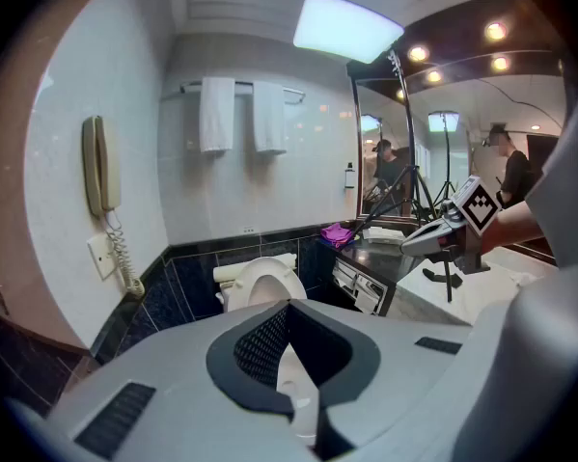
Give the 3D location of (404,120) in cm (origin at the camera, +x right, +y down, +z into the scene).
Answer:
(96.2, -90.6, 83.4)

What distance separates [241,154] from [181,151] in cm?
27.4

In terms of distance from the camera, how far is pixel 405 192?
0.855m

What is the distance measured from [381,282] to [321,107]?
0.972 metres

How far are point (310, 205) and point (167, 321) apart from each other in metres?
0.879

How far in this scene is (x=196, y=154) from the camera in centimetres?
53.4

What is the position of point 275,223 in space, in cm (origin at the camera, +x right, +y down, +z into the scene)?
(-7.2, -4.1, 77.2)

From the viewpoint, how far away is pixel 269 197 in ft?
2.369

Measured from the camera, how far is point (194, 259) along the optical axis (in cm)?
64.5

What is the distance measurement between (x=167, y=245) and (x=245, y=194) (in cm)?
45.1

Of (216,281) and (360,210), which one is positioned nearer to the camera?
(216,281)

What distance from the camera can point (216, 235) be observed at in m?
0.664

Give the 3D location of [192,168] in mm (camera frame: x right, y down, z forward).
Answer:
(-427, -277, 543)

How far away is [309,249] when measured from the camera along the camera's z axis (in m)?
0.905

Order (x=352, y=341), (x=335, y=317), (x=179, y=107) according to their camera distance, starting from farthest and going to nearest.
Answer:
(x=179, y=107) > (x=335, y=317) > (x=352, y=341)

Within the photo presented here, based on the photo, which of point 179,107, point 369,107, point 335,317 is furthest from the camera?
point 369,107

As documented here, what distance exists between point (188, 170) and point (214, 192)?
15.6cm

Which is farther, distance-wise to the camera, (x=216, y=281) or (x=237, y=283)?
(x=216, y=281)

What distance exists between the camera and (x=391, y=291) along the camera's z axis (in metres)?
0.469

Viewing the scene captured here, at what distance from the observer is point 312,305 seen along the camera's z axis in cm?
9.8

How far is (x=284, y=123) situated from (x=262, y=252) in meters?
0.647

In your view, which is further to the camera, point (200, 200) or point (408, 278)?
point (200, 200)

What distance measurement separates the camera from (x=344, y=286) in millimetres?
726
